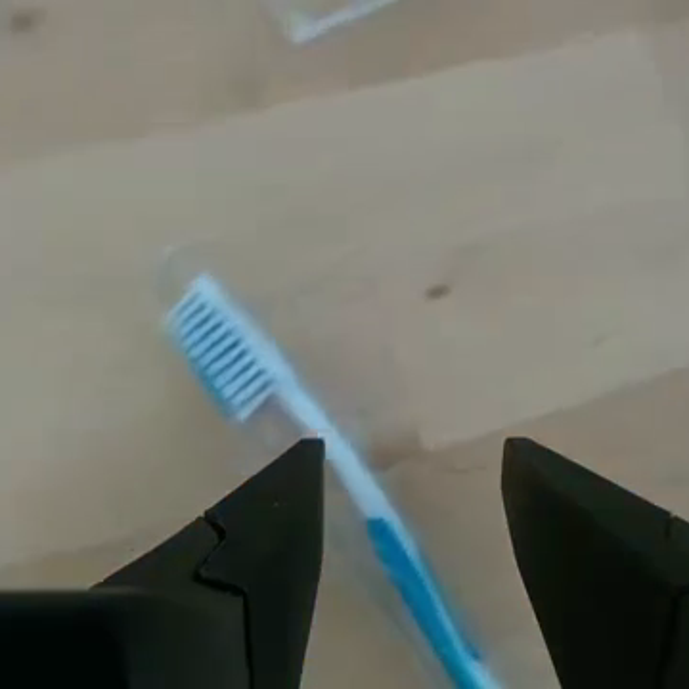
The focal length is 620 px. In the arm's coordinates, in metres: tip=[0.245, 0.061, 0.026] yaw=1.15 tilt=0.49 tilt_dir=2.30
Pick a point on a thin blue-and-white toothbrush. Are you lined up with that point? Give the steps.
Thin blue-and-white toothbrush: at (345, 460)
Where the gripper would land: (366, 447)
Error right in the image: about -0.004 m
Error up in the image: about -0.003 m
Image right, in the arm's axes = (cos(yaw), sin(yaw)) = (cos(1.15), sin(1.15)) = (0.408, 0.913)
Image up, in the arm's axes = (-sin(yaw), cos(yaw)) = (-0.913, 0.408)
Move = error right * image right + error up * image up = -0.004 * (0.408, 0.913) + (-0.003) * (-0.913, 0.408) = (0.001, -0.005) m
Goal = tip + move = (0.245, 0.061) + (0.001, -0.005) = (0.246, 0.056) m
Distance to move = sqrt(0.001^2 + (-0.005)^2) = 0.005 m
Lined up (within 0.02 m)? 0.005 < 0.02, so yes
